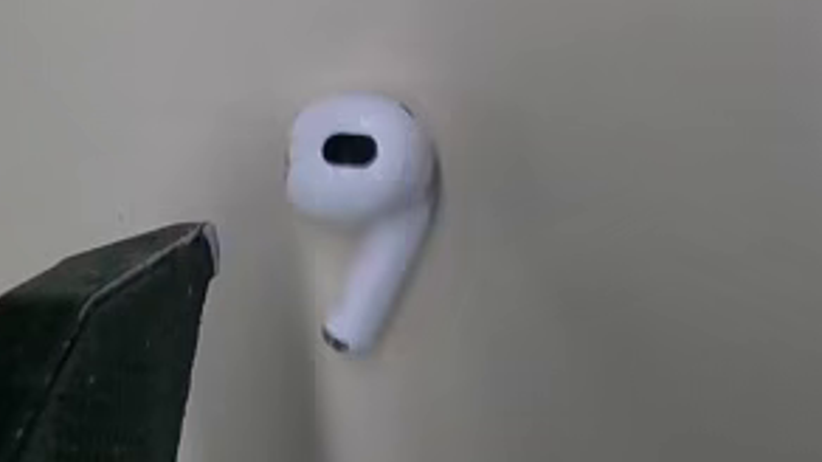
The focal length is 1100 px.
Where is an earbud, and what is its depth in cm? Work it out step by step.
Location: (361, 150)
Opposite edges: (361, 94), (361, 350)
Apparent size = 350 − 94 = 256 px
Actual size ≈ 3.1 cm
Distance from the camera = focal length × actual size / apparent size = 1100 × 3.1 / 256 = 13.3 cm
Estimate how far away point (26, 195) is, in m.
0.13
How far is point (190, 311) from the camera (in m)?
0.10
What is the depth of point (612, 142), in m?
0.14
